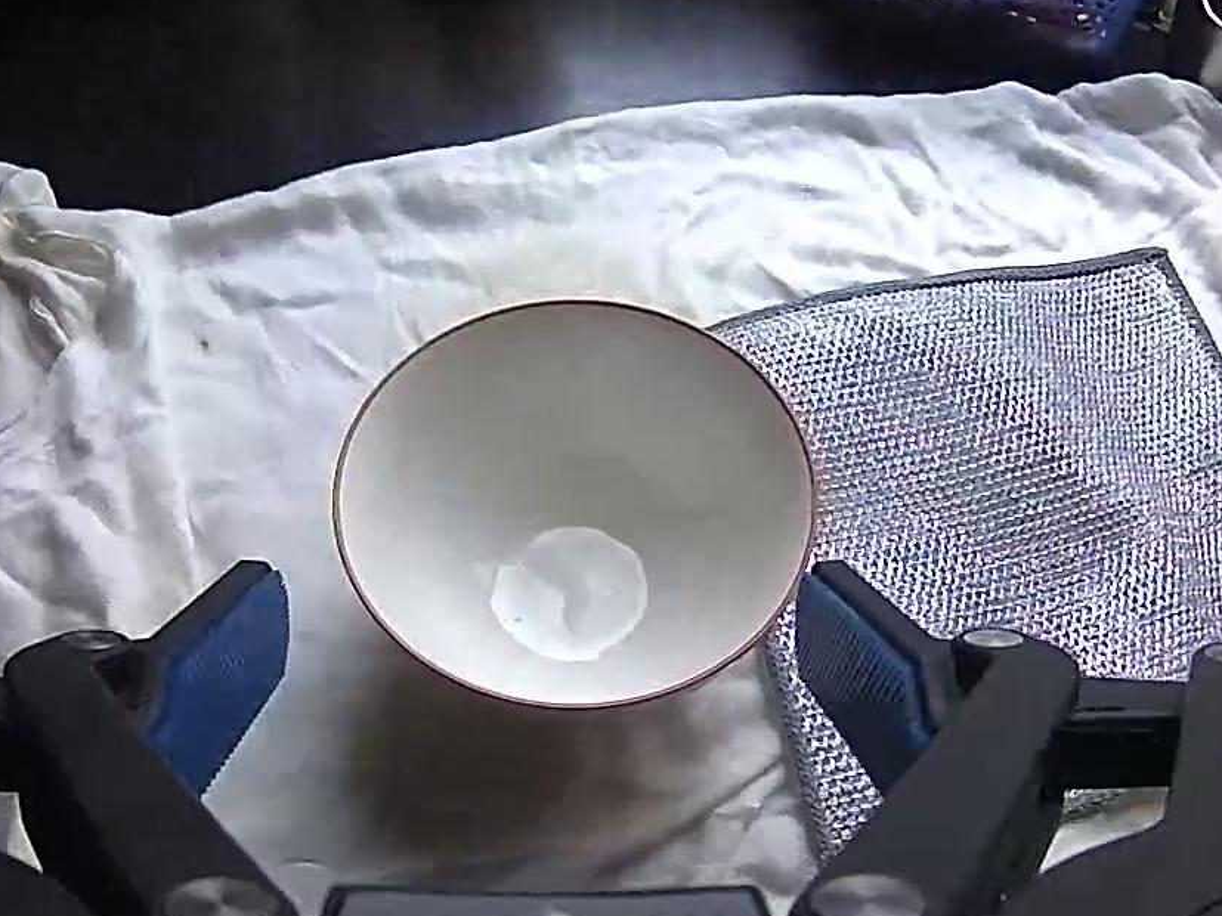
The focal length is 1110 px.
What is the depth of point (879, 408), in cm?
34.2
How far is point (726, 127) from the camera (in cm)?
43.0
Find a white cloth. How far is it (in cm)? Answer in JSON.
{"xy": [178, 374], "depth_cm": 35.9}
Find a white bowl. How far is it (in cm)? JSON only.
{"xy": [571, 501], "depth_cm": 30.2}
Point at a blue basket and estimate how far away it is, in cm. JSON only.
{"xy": [1072, 8], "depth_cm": 44.0}
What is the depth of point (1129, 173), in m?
0.41
